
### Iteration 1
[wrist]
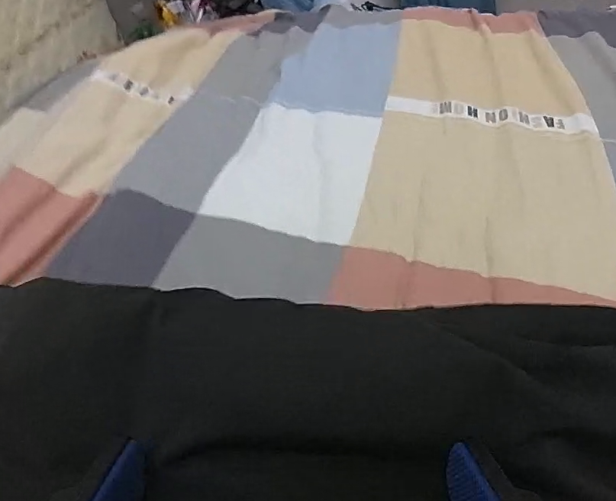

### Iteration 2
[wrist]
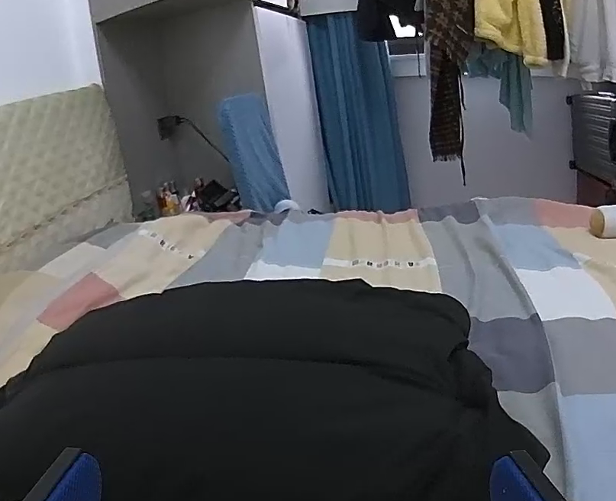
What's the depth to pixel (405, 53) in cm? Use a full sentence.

From the lens, pixel (405, 53) is about 219.5 cm away.

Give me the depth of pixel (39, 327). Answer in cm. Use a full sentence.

Pixel (39, 327) appears at a camera distance of 73.6 cm.

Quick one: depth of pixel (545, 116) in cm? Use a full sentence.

Pixel (545, 116) lies at roughly 215.6 cm from the camera.

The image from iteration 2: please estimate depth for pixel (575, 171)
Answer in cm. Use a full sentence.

Pixel (575, 171) lies at roughly 218.7 cm from the camera.

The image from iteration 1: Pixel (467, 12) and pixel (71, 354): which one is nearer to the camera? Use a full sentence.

Measured from the camera, the closer of pixel (467, 12) and pixel (71, 354) is pixel (71, 354).

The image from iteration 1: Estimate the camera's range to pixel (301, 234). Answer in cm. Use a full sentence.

The photo places pixel (301, 234) at a depth of 40.5 cm.

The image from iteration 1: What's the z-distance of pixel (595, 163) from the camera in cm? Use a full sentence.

Seen from the camera, pixel (595, 163) lies at a depth of 36.0 cm.

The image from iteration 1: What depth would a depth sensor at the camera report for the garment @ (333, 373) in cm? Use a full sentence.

Along the camera's viewing axis, the garment @ (333, 373) is 12.2 cm out.

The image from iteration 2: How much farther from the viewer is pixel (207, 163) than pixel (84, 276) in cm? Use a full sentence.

Along the optical axis, pixel (207, 163) is offset behind pixel (84, 276) by 89.9 cm.

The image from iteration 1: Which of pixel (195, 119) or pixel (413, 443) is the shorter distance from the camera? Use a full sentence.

For pixel (195, 119) versus pixel (413, 443), closer to the camera is pixel (413, 443).

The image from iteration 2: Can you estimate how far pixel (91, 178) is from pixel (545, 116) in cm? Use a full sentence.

The segment joining pixel (545, 116) and pixel (91, 178) has a length of 212.3 cm.

